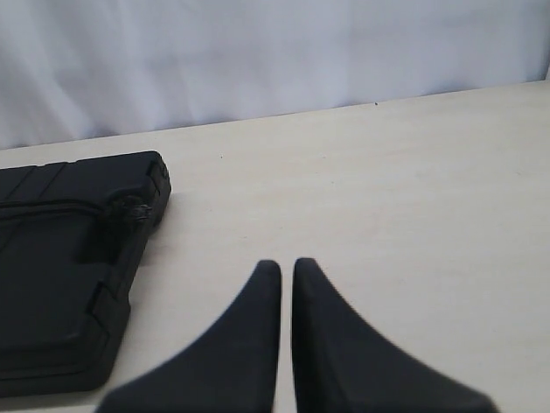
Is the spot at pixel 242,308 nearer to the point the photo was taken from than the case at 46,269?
Yes.
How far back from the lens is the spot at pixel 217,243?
Roughly 0.45m.
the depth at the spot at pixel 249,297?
Roughly 0.09m.
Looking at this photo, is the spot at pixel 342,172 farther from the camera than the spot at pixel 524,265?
Yes.
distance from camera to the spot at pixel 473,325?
Roughly 0.33m.
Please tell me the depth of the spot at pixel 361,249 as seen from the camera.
Roughly 0.42m.
